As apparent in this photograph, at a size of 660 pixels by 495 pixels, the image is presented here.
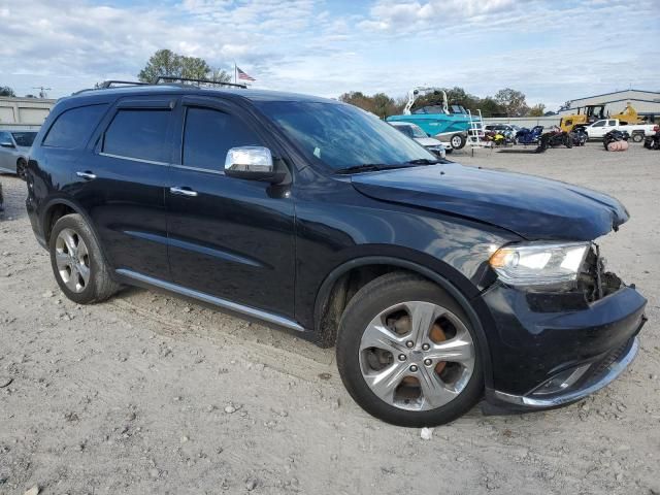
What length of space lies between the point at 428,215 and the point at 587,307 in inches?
34.8

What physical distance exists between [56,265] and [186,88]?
2130mm

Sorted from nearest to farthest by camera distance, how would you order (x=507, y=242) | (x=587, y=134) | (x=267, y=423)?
(x=507, y=242) → (x=267, y=423) → (x=587, y=134)

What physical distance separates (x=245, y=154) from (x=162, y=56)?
66383 millimetres

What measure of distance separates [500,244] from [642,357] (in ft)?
6.50

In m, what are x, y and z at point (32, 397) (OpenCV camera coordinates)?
(-1.79, 0.90, 3.25)

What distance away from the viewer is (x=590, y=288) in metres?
2.87

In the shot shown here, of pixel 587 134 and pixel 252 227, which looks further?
pixel 587 134

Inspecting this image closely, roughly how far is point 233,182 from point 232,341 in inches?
51.0

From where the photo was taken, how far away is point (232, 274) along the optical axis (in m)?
3.50

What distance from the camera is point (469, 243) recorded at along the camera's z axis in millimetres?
2602

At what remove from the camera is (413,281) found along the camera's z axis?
9.14ft

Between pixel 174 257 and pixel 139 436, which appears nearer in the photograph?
pixel 139 436

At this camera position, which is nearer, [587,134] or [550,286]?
[550,286]

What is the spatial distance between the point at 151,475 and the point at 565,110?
285 feet

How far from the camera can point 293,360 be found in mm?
3764

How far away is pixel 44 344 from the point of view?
400 centimetres

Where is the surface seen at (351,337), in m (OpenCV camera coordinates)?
(0.11, 0.49, 2.92)

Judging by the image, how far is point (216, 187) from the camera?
137 inches

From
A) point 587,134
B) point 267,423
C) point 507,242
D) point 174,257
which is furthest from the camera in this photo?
point 587,134

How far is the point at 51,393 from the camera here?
331 cm

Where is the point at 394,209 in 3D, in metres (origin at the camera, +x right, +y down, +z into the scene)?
(0.34, -0.20, 2.82)

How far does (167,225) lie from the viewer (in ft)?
12.4
